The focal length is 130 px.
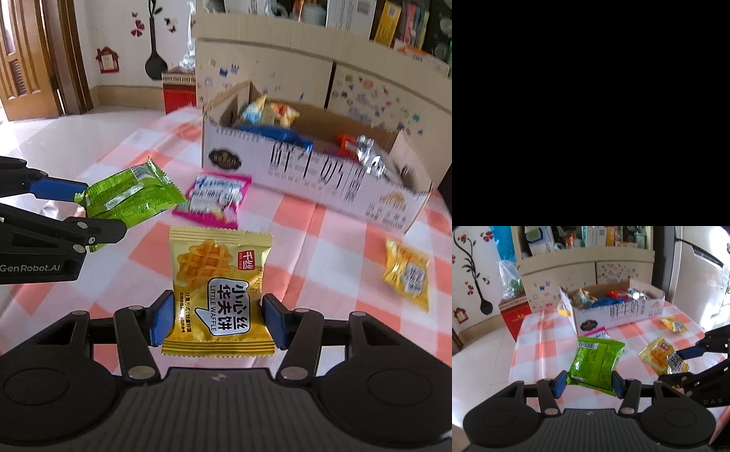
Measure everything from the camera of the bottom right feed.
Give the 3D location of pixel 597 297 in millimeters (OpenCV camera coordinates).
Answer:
(29, -169, 456)

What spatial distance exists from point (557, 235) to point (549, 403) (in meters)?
0.537

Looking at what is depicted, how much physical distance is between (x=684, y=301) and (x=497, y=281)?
117.5 cm

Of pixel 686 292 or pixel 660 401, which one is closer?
pixel 660 401

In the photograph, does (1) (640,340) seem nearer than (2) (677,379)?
No

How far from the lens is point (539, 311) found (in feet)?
1.514

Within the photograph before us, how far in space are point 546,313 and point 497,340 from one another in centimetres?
65.5

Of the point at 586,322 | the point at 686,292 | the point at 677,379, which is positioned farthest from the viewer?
the point at 686,292

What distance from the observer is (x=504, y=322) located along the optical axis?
2.945 feet

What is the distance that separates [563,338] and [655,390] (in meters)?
0.269

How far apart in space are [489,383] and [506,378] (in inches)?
4.96

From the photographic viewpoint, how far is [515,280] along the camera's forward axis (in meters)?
0.544

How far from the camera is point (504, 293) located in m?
0.573

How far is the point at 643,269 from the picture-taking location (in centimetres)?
44.4

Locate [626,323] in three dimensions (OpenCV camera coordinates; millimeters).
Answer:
(99, -51, 333)

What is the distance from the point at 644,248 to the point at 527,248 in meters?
0.474

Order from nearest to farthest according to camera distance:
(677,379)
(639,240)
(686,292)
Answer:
1. (677,379)
2. (639,240)
3. (686,292)

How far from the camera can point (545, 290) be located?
0.416 m

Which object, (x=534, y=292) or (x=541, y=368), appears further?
(x=534, y=292)

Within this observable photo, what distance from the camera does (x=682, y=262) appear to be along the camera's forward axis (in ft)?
1.128

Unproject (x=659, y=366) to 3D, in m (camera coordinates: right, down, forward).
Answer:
(0.094, 0.032, 0.156)

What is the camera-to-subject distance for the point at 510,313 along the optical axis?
23.08 inches

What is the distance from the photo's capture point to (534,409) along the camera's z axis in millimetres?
187
